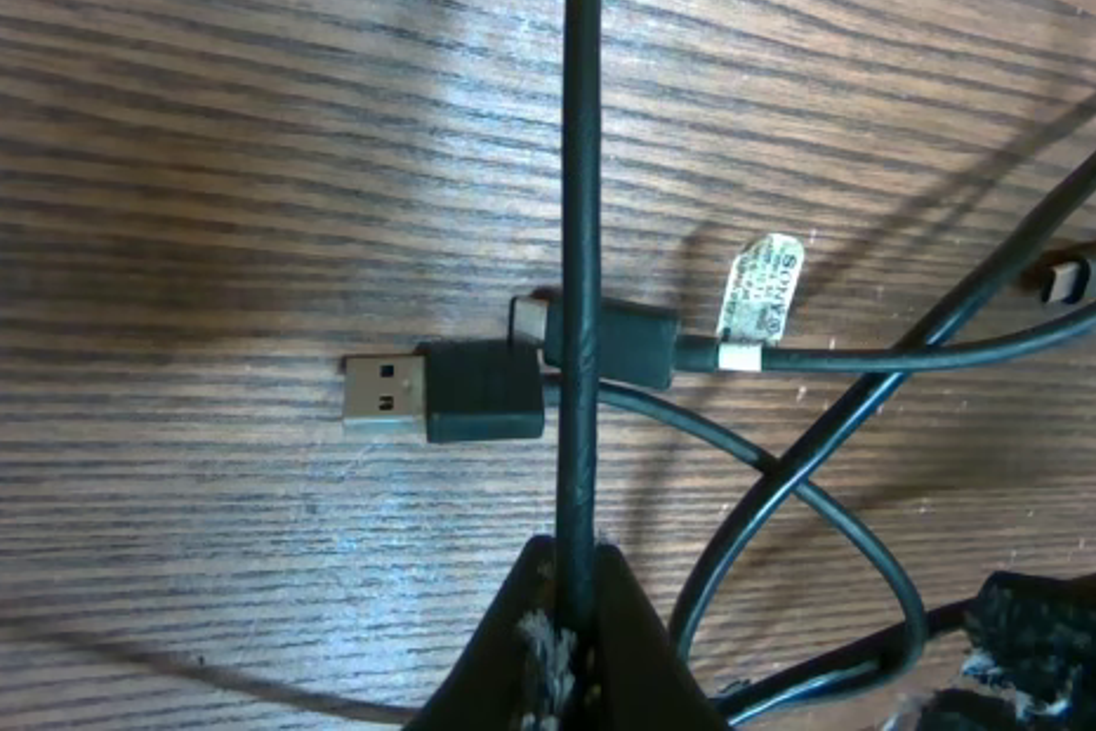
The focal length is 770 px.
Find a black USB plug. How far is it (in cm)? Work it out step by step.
Position in the image: (453, 392)
Edge pixels: (344, 397), (542, 388)
Span in pixels = sqrt((542 - 344)^2 + (397 - 388)^2) = 198 px
True span: about 3.0 cm
Distance from the camera = focal length * true span / span in pixels = 770 * 3.0 / 198 = 11.7 cm
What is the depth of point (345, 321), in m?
0.120
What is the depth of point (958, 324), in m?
0.147
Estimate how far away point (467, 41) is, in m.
0.116
